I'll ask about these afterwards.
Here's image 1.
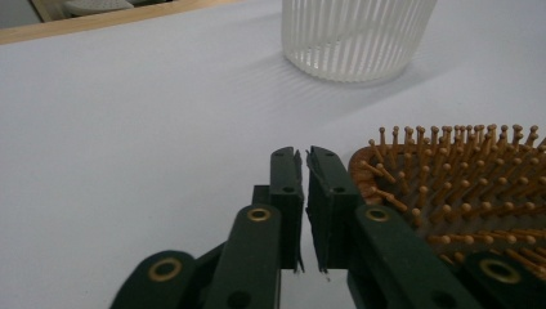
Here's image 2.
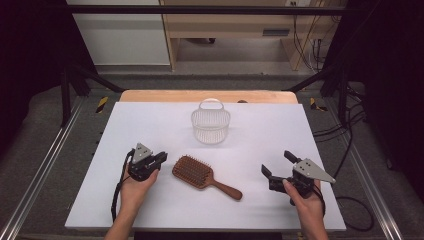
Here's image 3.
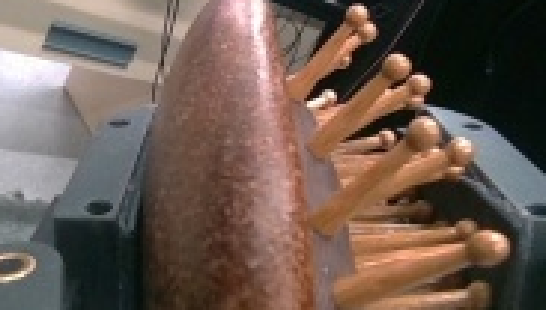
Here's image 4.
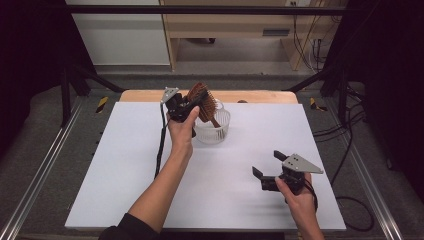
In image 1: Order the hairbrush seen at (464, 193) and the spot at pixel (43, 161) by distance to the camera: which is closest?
The hairbrush seen at (464, 193) sits closer.
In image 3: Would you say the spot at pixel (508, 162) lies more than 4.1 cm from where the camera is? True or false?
True
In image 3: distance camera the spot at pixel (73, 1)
The spot at pixel (73, 1) sits about 131.5 cm away.
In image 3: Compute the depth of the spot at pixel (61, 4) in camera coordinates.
130.7 cm, roughly.
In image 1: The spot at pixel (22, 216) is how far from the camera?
Roughly 14.7 cm from the viewpoint.
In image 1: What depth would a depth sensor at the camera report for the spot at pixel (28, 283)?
12.5 cm, roughly.
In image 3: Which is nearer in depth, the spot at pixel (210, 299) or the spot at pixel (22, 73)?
The spot at pixel (210, 299) is nearer the lens.
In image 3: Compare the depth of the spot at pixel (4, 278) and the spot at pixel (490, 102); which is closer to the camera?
The spot at pixel (4, 278) is closer.
